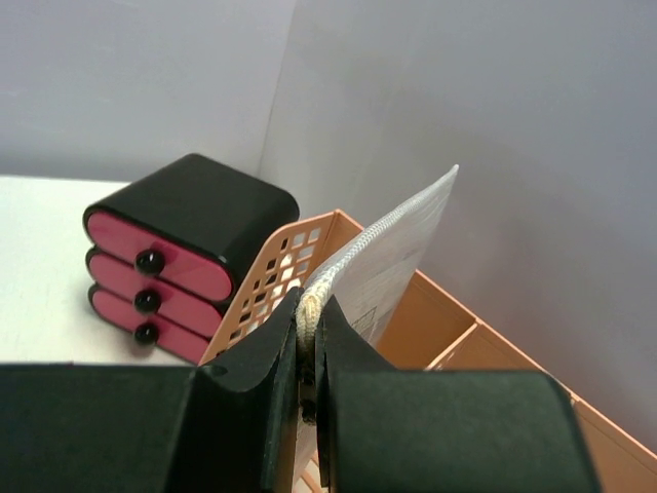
What depth does the camera see the spot at (574, 66) at? No need to be exact. Answer in a sentence. The scene depth at the spot at (574, 66) is 32 centimeters.
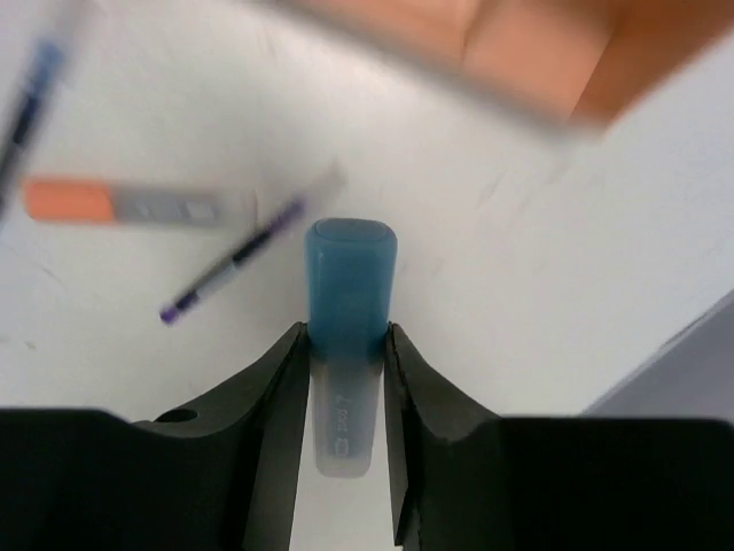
What depth does the camera see the spot at (168, 247) at? No need to be exact. Answer in a sentence. The scene depth at the spot at (168, 247) is 27 centimeters.
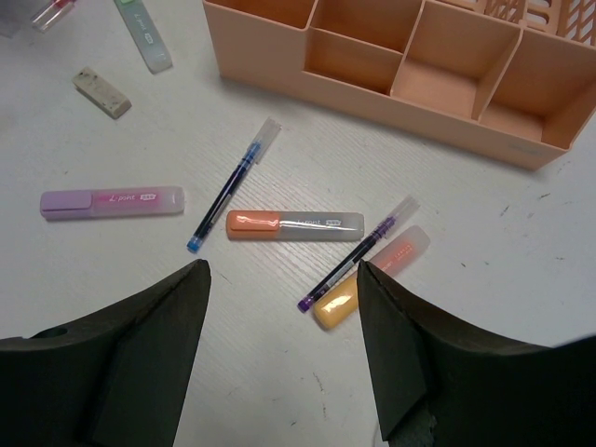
What depth does the camera see the spot at (412, 271) at? No need to be exact. Answer in a sentence. The scene depth at the spot at (412, 271) is 32 centimeters.
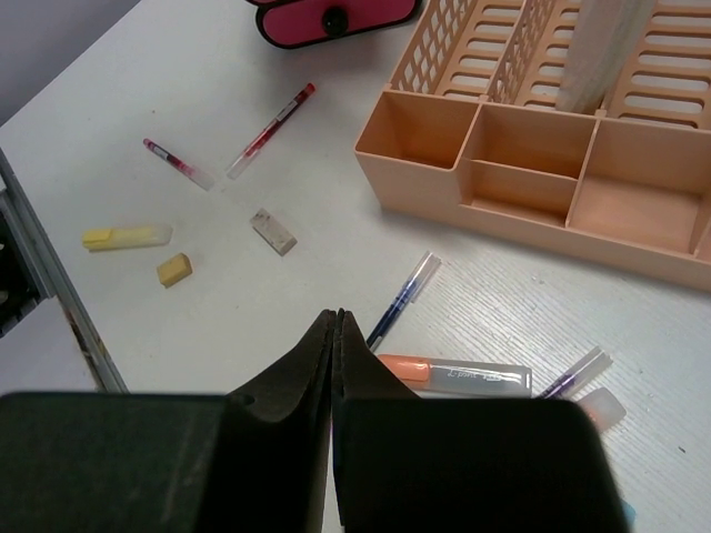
What depth does the camera see the spot at (283, 32) at? No need to be exact. Answer in a sentence. The scene depth at the spot at (283, 32) is 52 centimeters.
